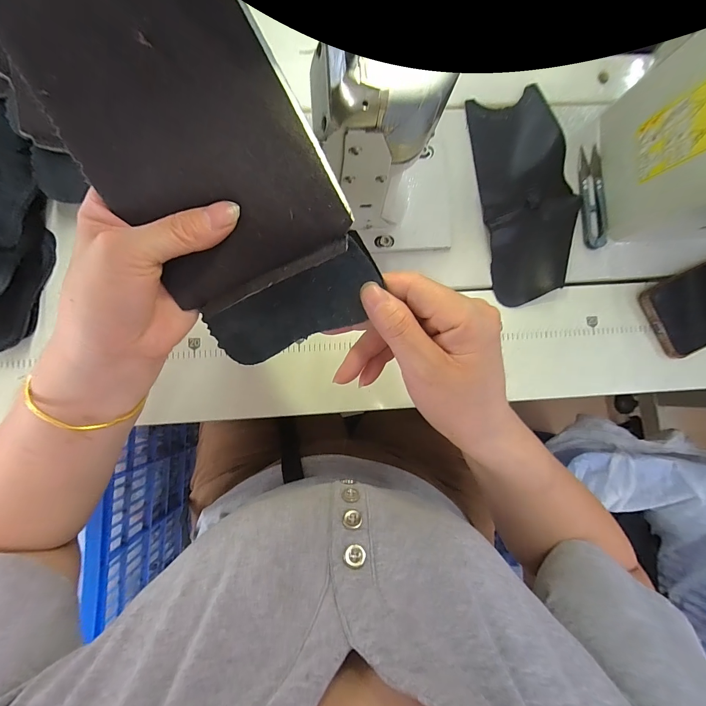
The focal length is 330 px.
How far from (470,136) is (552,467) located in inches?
12.25

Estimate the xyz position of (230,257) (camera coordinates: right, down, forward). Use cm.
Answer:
(-7.0, -5.5, 19.1)

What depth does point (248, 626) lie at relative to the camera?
0.161 m

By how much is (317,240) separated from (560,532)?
26.9 cm

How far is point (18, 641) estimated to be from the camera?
174 mm

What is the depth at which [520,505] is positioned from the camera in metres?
0.246

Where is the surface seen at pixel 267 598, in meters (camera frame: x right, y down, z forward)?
(-0.044, 0.126, 0.171)

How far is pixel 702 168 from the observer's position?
0.252 meters

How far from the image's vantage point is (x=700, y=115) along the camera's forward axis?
247 mm

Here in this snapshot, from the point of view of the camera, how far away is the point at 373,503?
0.744 ft

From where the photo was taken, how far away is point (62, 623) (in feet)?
0.670

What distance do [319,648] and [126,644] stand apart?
92 millimetres

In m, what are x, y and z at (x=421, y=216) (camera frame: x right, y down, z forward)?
(0.067, -0.132, 0.325)

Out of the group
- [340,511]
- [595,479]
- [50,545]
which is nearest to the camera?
[340,511]

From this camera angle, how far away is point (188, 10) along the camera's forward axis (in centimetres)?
14.1

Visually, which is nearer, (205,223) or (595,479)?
(205,223)

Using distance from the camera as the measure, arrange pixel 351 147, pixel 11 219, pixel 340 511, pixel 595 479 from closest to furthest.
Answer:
1. pixel 351 147
2. pixel 340 511
3. pixel 11 219
4. pixel 595 479

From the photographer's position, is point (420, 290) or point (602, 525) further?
point (602, 525)

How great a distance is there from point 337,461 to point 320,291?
0.250m

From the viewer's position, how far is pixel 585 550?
0.785 ft

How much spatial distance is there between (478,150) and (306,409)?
306mm

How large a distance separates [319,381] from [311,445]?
141 millimetres

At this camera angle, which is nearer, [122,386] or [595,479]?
[122,386]
